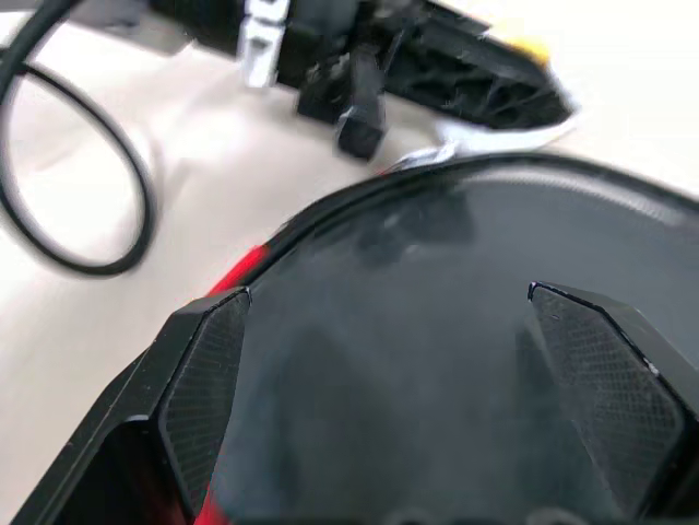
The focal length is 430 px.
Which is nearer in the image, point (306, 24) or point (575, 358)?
point (575, 358)

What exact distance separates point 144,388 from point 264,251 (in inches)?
3.14

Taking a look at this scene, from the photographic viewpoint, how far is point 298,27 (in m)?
0.137

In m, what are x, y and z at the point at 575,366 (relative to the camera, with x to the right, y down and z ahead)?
(0.045, 0.021, 0.084)

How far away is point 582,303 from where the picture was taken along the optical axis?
0.083m

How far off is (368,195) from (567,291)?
69mm

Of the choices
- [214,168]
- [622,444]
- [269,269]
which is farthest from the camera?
[214,168]

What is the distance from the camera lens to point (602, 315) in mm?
77

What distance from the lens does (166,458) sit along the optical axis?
0.204 feet

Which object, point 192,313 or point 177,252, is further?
point 177,252

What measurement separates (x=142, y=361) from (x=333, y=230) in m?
0.080

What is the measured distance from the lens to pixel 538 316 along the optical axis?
9.9 cm

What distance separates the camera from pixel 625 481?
0.069 m

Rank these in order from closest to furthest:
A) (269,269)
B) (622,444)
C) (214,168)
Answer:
(622,444) → (269,269) → (214,168)

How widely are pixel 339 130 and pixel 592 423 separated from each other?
10.2cm

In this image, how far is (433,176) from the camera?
0.473 ft

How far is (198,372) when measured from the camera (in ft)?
0.235

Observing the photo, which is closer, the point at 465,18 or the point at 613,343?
the point at 613,343

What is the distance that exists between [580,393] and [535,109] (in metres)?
0.117

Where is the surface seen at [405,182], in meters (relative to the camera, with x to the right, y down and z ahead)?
(0.020, -0.026, 0.140)

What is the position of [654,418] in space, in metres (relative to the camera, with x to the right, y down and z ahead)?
(0.046, 0.023, 0.063)

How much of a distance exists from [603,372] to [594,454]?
1.5 centimetres

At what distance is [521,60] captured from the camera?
153mm
